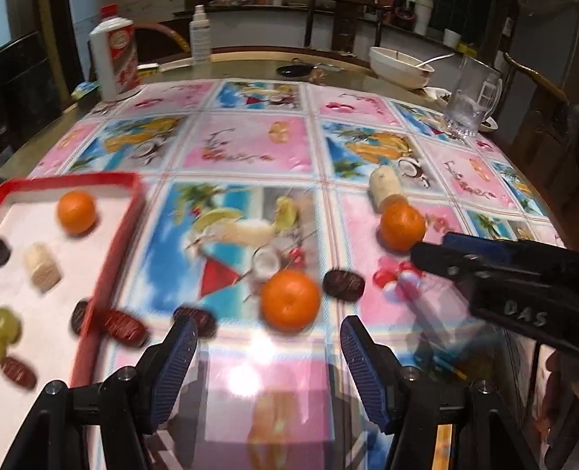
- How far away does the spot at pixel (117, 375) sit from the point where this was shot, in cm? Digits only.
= 6.3
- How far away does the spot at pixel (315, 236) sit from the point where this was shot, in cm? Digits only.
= 20.3
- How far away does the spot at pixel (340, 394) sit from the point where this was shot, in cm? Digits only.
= 13.3
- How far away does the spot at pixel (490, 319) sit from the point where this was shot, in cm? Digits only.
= 8.5
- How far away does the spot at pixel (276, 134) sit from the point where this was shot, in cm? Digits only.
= 29.6
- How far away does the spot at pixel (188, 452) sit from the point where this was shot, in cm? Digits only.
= 10.1
